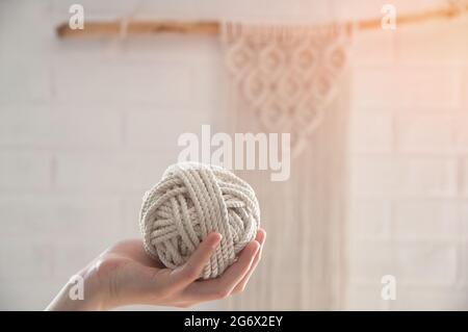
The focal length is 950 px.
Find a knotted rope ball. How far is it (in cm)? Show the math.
Location: (199, 215)
Edges: (140, 223), (258, 207)
Span in pixels = √((258 − 140)² + (223 − 207)²) = 119 px
Real span ≈ 9.5 cm
Distance from the camera = focal length × real span ÷ span in pixels = 950 × 9.5 ÷ 119 = 75.8 cm
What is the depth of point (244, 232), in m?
0.768
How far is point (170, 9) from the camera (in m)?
1.078
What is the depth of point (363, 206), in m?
1.093
